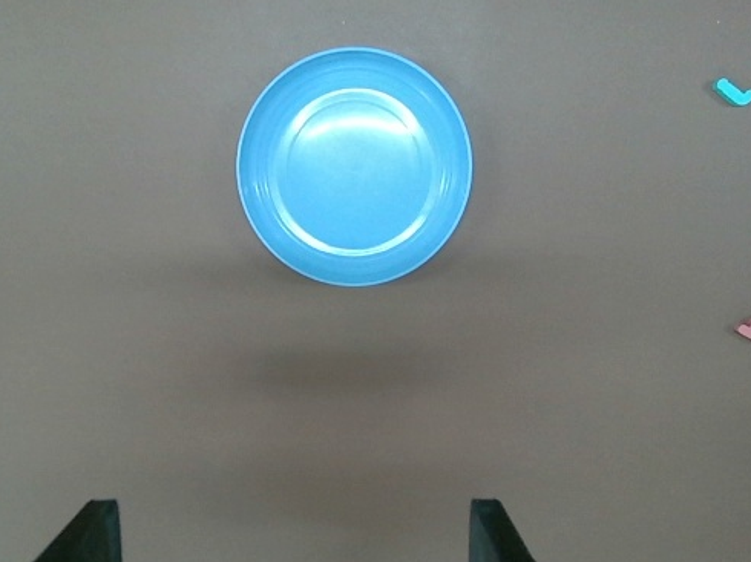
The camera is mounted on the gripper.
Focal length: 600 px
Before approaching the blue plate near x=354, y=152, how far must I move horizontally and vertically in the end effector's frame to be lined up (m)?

right: 0.027; up: 0.148

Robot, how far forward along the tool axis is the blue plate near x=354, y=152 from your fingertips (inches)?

14.3

